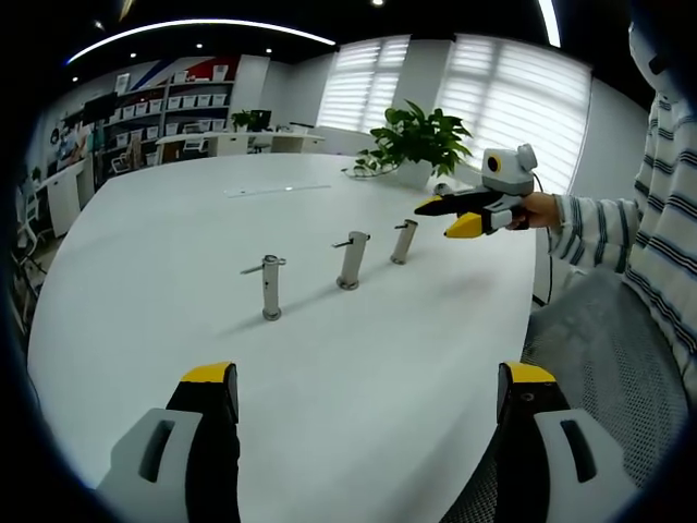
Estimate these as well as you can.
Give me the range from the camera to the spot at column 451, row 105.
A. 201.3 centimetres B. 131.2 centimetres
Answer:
A
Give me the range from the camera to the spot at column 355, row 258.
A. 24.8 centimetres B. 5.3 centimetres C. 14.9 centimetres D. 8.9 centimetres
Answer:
A
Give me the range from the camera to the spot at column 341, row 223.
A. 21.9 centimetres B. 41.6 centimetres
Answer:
B
